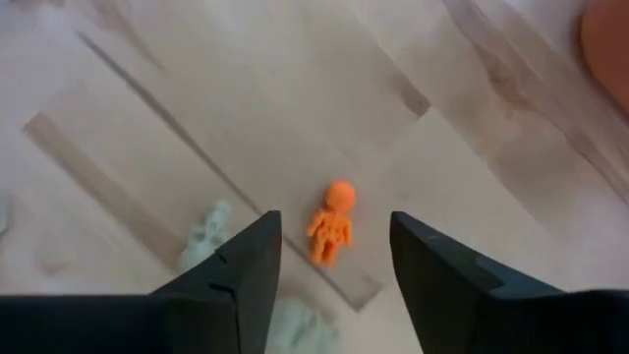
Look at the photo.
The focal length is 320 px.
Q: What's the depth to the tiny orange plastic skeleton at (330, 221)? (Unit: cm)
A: 13.0
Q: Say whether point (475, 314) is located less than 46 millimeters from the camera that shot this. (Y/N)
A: N.
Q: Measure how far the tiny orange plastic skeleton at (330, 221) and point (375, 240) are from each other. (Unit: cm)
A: 2.5
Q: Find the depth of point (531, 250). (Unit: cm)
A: 14.4
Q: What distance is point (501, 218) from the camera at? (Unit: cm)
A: 14.3
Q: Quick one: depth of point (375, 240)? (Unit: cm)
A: 14.0
